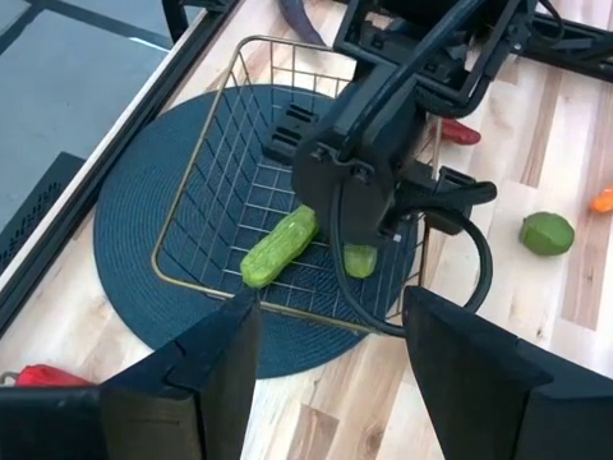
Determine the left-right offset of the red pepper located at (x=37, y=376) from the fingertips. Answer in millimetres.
left 254

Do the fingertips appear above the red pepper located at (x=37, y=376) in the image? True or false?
True

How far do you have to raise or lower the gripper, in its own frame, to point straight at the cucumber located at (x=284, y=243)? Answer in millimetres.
down 103

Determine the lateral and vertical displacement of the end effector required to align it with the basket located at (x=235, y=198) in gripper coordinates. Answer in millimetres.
left 81, down 75

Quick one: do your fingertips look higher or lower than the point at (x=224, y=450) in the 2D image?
Higher

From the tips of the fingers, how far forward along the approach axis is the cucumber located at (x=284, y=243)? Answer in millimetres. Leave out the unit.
314

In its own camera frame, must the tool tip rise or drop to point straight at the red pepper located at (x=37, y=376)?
down

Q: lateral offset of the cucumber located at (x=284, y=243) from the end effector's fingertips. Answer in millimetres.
left 20

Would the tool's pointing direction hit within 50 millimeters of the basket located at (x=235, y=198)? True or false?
False

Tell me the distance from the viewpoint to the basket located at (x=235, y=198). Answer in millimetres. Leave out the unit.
504

